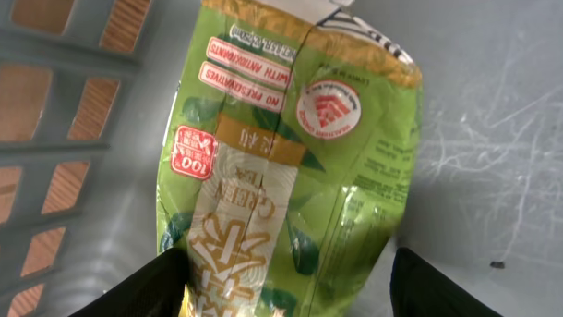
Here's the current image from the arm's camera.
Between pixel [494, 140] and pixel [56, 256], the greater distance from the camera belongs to pixel [56, 256].
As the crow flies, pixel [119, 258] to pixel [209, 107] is 11.4 cm.
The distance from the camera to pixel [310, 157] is 7.7 cm.
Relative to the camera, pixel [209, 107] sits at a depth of 7.7 cm.
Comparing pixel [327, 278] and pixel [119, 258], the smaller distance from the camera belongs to pixel [327, 278].
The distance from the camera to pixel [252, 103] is 7.5 cm.
